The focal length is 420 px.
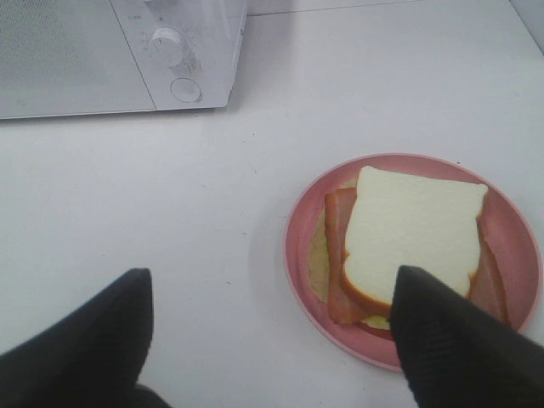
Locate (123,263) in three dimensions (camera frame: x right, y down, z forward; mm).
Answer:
(-146, 75, 422)

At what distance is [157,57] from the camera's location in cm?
45.8

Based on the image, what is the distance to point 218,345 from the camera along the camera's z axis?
14.18 inches

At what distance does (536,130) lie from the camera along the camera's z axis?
18.45 inches

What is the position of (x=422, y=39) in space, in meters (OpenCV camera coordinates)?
(0.210, -0.207, 0.599)

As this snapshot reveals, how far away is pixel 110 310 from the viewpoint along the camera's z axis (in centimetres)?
9.1

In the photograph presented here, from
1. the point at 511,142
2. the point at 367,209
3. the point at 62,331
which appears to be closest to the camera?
the point at 62,331

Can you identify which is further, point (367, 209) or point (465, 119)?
point (465, 119)

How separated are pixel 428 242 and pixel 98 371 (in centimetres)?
30.0

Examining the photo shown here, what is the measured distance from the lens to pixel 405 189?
1.227 ft

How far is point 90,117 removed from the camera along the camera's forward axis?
0.577 meters

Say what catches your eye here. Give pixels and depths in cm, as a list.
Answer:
- round pink plate (510, 221): 37.0 cm
- sandwich (408, 238): 34.4 cm

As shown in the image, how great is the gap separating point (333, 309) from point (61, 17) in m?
0.402

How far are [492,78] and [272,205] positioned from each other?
12.78 inches

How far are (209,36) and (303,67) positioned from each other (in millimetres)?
173

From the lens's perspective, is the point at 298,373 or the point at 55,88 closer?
the point at 298,373

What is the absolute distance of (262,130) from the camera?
0.518 meters

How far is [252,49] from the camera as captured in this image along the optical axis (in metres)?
0.630
